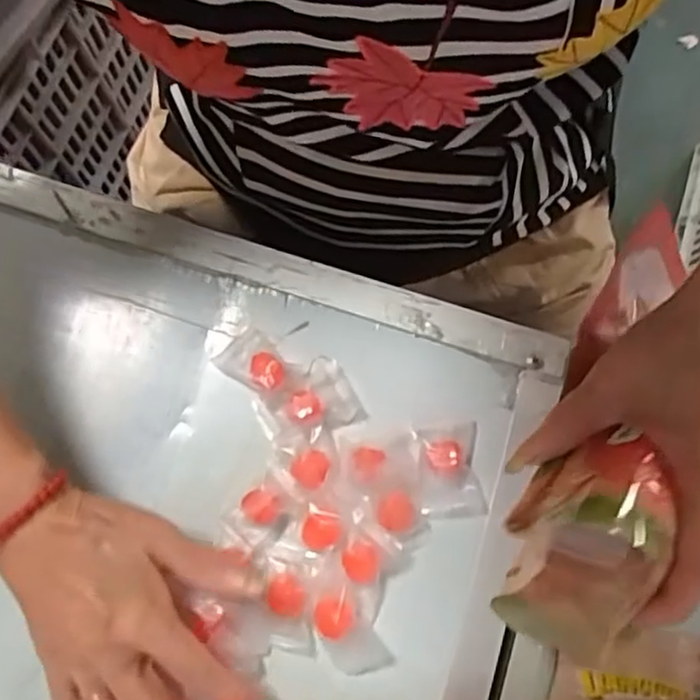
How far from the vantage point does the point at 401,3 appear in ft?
0.84

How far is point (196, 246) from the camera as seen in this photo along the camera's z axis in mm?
421

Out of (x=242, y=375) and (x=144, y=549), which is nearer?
(x=144, y=549)

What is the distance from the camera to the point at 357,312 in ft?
1.36

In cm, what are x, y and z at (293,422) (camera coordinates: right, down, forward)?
(-3.2, 4.2, 38.9)

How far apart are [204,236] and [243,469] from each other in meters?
0.15

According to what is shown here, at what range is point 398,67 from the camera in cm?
28.3

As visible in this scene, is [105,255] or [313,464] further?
[105,255]

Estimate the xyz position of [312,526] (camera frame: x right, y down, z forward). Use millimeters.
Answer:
(-21, 98, 378)

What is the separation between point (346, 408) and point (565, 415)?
13.8 cm

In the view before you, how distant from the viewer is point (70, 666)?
0.33 metres

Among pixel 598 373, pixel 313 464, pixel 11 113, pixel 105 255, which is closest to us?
pixel 598 373

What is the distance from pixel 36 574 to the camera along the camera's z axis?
12.55 inches

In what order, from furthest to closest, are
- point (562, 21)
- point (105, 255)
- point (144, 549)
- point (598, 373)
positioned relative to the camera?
point (105, 255), point (144, 549), point (598, 373), point (562, 21)

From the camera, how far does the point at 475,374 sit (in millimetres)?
408

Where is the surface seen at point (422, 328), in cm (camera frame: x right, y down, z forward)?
(4.4, -1.3, 41.2)

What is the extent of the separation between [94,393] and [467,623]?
25.4 cm

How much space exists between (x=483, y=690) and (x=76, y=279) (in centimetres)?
33.7

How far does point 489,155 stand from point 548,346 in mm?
121

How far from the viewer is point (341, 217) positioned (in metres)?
0.46

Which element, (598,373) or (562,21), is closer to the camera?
(562,21)

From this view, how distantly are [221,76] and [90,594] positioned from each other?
24.5 cm

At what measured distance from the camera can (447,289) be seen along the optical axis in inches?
20.62
